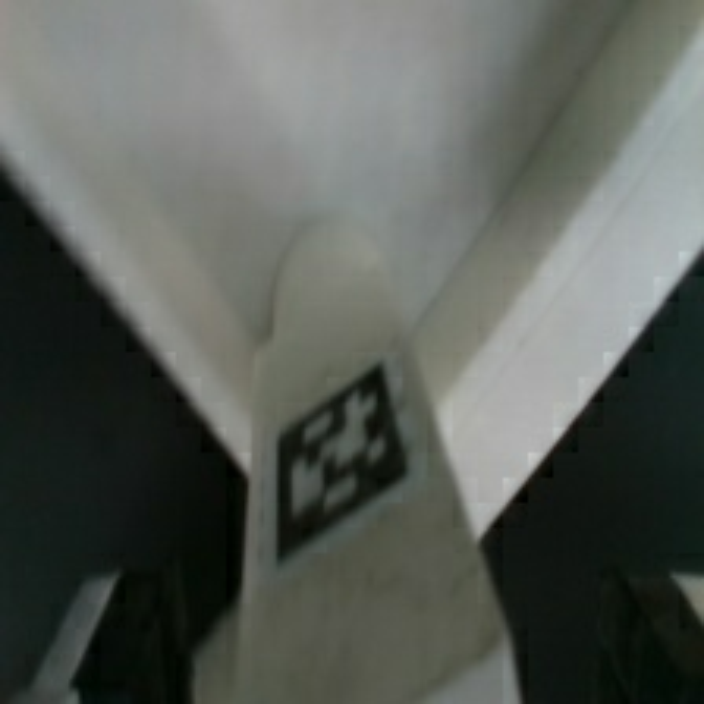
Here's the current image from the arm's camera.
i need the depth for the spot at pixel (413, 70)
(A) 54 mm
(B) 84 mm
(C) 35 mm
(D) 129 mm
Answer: (D)
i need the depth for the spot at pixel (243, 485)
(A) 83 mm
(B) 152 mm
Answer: (B)
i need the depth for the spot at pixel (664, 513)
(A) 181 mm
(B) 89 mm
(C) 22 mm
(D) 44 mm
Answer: (A)
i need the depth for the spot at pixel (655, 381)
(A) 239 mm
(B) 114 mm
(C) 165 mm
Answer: (C)
